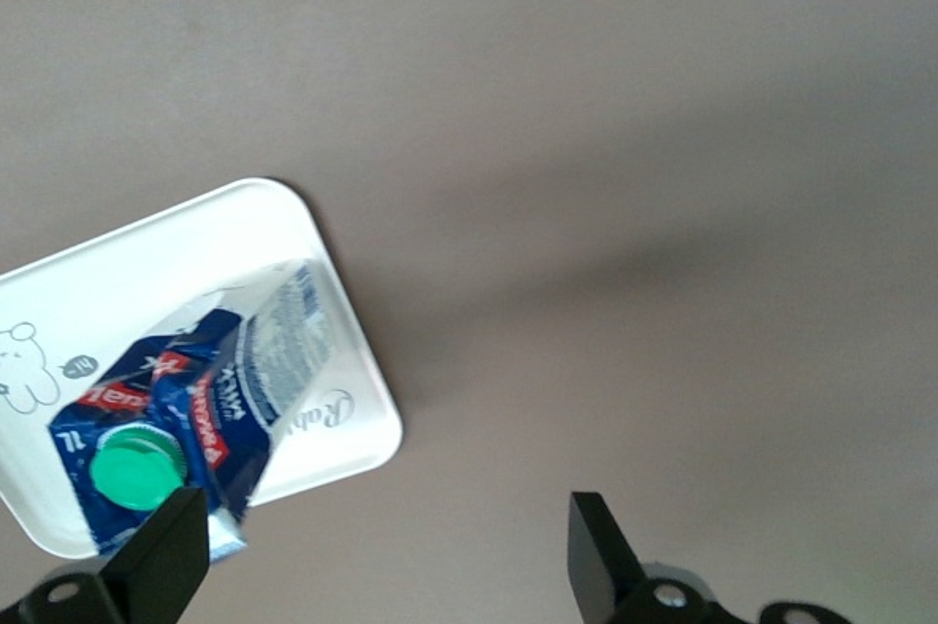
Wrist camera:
The left/right displacement of the white tray located at (70, 309) relative to the tool tip is 23.5 centimetres to the left.
The Euclidean distance from the gripper fingertips to the green cap located at (137, 468) is 11.8 centimetres.
Ignoring sideways offset, the white tray located at (70, 309) is ahead of the fingertips along the approach axis by 25.6 centimetres.
